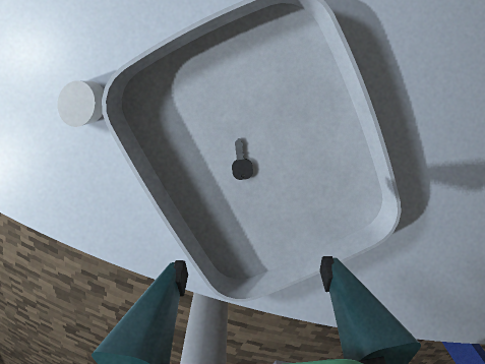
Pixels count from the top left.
Pick the farther one: the cylinder near (80,103) or pixel (302,207). Answer: pixel (302,207)
Camera distance of the key near (241,162)? Answer: 26.5cm
Could you estimate how far the tray near (287,133) is from the camera? Answer: 26.0cm
how about pixel (276,258), is it farther than 20cm from the camera
Reply YES or NO. Answer: YES
I want to know how far pixel (429,58) is from the camera. Answer: 23.5cm
